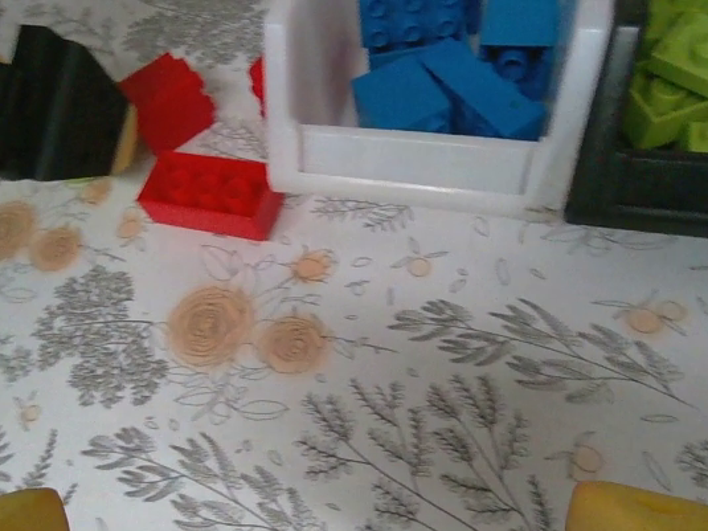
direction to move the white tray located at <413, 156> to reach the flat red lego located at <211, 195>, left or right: left
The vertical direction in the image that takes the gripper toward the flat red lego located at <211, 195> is up.
